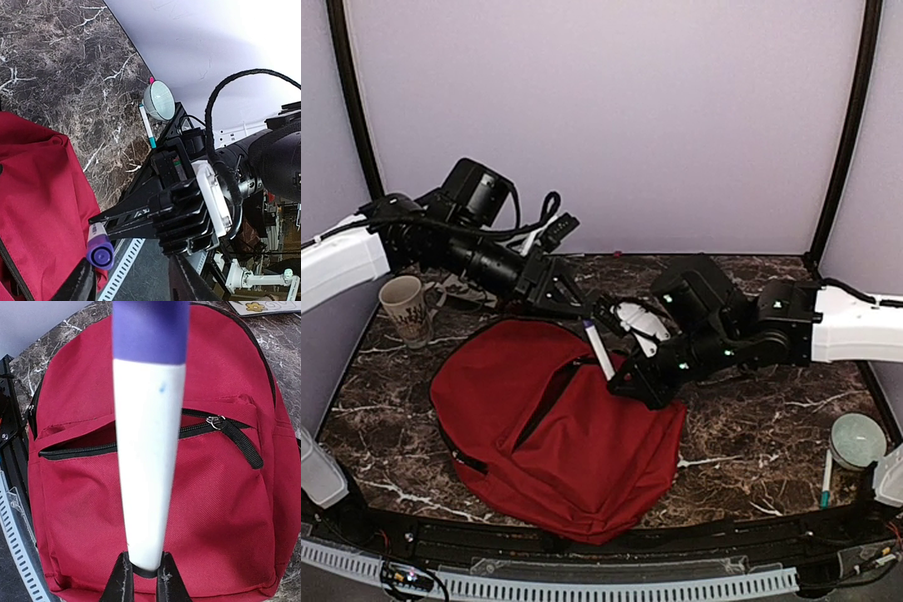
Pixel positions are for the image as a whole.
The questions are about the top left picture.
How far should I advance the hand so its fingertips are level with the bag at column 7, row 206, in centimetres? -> About 8.6 centimetres along the axis.
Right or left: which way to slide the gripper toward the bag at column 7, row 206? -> Should be left.
